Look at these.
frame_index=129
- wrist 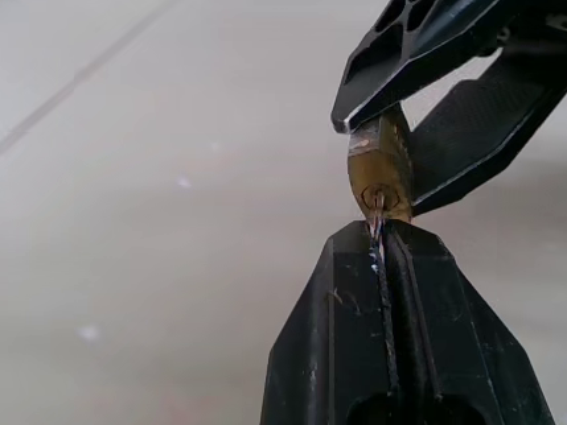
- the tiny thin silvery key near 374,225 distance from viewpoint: 93 millimeters
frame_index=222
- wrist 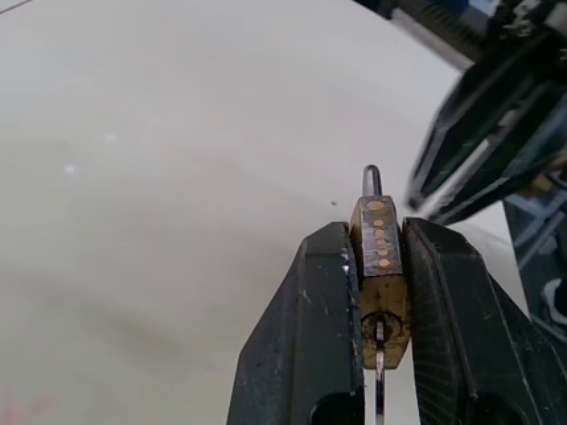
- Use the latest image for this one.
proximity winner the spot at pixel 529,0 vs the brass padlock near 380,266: the brass padlock near 380,266
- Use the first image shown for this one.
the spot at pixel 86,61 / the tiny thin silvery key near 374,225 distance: 313 millimeters
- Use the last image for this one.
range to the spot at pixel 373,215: 97 millimeters
